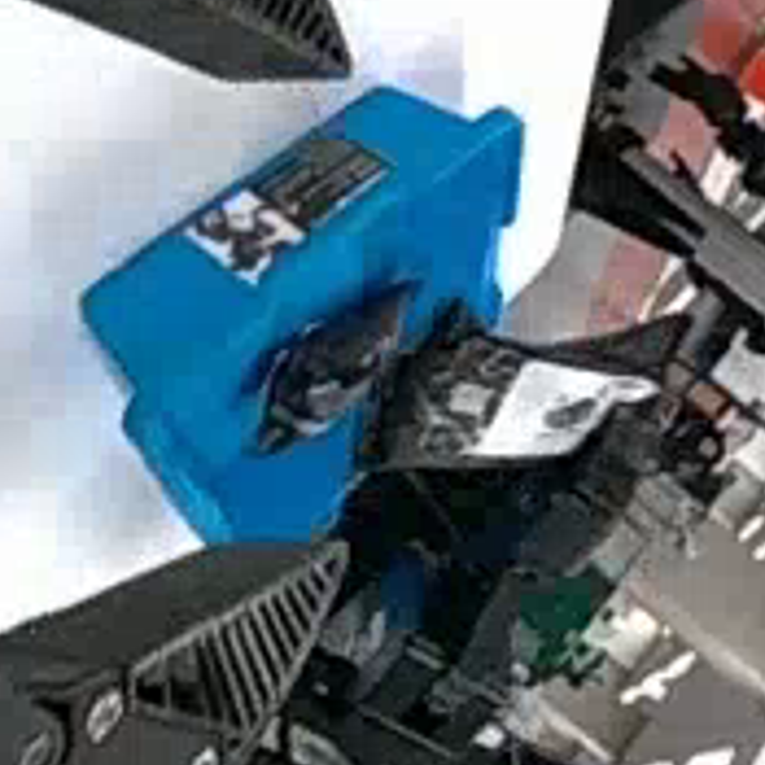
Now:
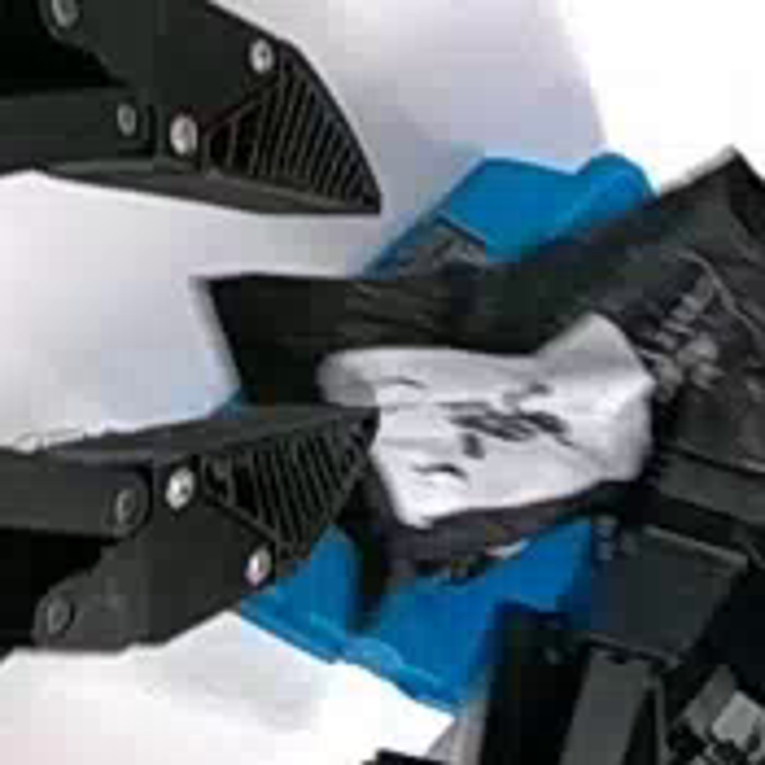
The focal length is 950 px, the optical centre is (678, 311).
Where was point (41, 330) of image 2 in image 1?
[5, 177]
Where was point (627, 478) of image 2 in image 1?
moved
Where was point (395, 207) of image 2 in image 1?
[301, 115]
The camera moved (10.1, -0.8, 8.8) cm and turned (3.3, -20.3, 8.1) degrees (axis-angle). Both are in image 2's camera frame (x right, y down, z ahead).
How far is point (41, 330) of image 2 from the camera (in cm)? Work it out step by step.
Match in image 1: (5, 177)
Lens distortion: too large to triangulate
Depth ≈ 31.5 cm
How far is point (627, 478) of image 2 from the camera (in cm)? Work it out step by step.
Match in image 1: it moved, so can't triangulate
Depth ≈ 22.5 cm
